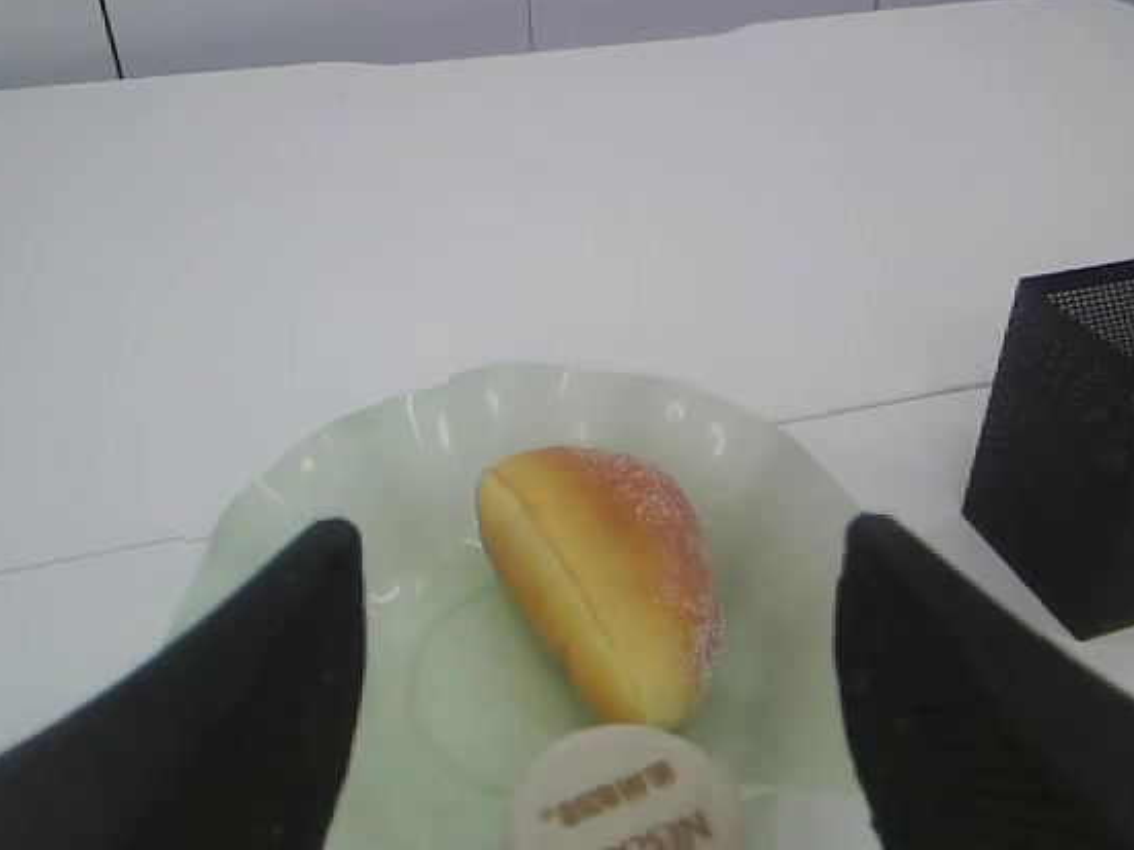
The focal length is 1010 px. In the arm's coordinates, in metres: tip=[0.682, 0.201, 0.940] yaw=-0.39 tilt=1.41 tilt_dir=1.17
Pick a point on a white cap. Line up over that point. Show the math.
White cap: at (610, 787)
Spot straight below the gripper: (595, 755)
Offset right in the picture ≈ 0.002 m
Offset up in the picture ≈ -0.005 m
Picture right, in the arm's axes = (cos(yaw), sin(yaw)) = (cos(-0.39), sin(-0.39)) = (0.925, -0.380)
Picture up, in the arm's axes = (-sin(yaw), cos(yaw)) = (0.380, 0.925)
Move = offset right × picture right + offset up × picture up = 0.002 × (0.925, -0.380) + (-0.005) × (0.380, 0.925) = (0.000, -0.005) m
Goal = tip + move = (0.682, 0.201) + (0.000, -0.005) = (0.682, 0.196) m
Distance to move = √(0.000² + (-0.005)²) = 0.005 m
Lined up already (within 0.02 m)? 0.005 < 0.02, so yes
